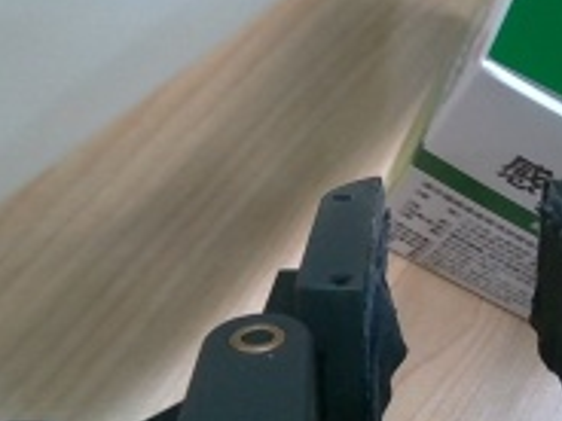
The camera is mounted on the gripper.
Point (364,212) lies at roughly 3.7 inches from the camera.
Seen from the camera, point (316,382) lies at a depth of 2.7 inches.
The z-distance from the camera to point (481,388) is 6.1 inches.
The camera is separated from point (416,303) by 6.4 inches.
From point (349,157) to point (536,77) it is 3.1 inches.
The camera sees point (291,65) at a depth of 7.4 inches.
The Euclidean distance from point (364,212) to point (316,382) measures 1.3 inches.
